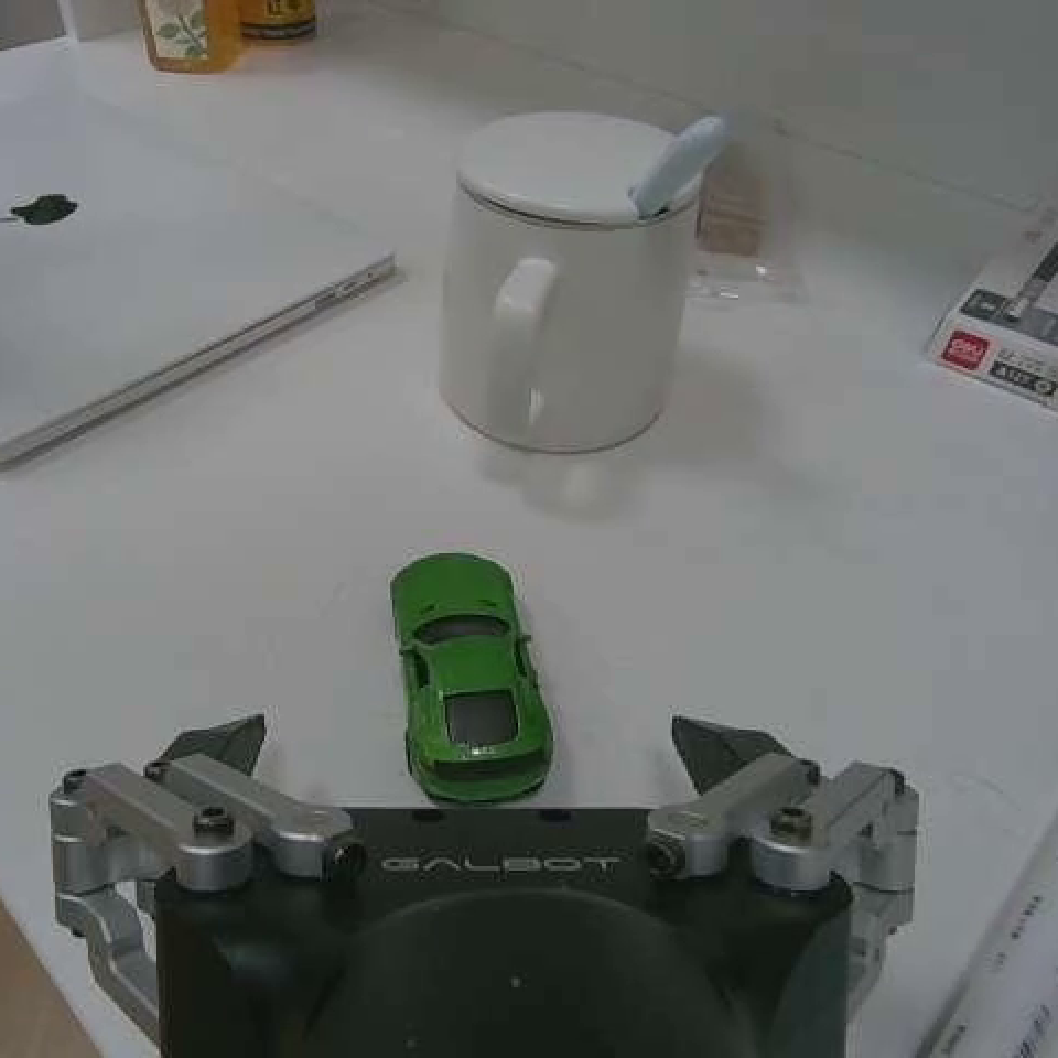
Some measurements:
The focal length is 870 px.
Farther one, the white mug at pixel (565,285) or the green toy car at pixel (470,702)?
The white mug
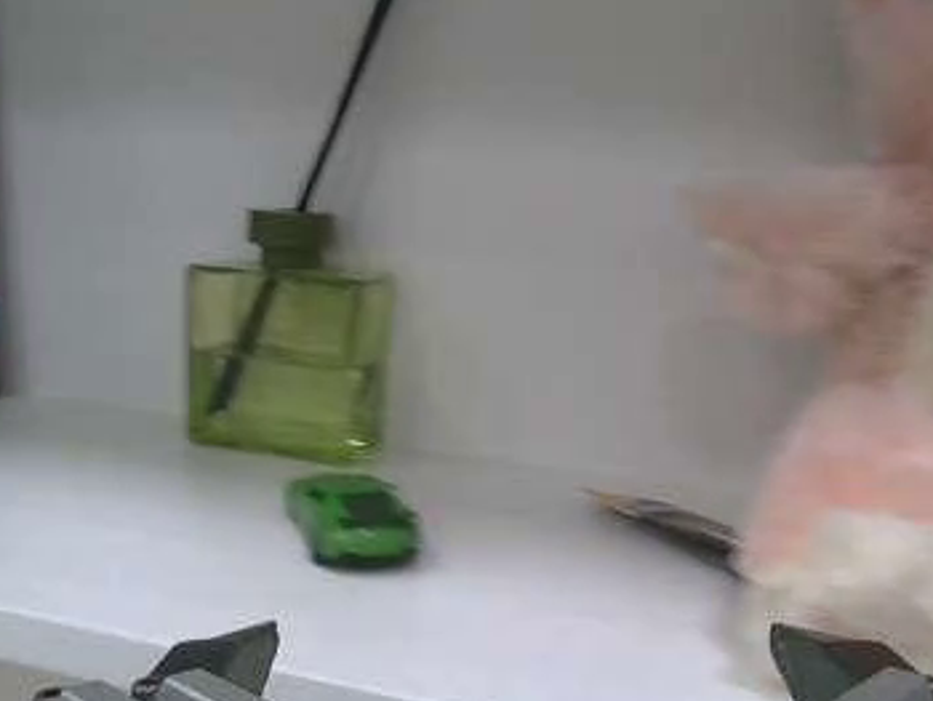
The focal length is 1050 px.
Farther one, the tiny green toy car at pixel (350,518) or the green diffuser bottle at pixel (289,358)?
The green diffuser bottle
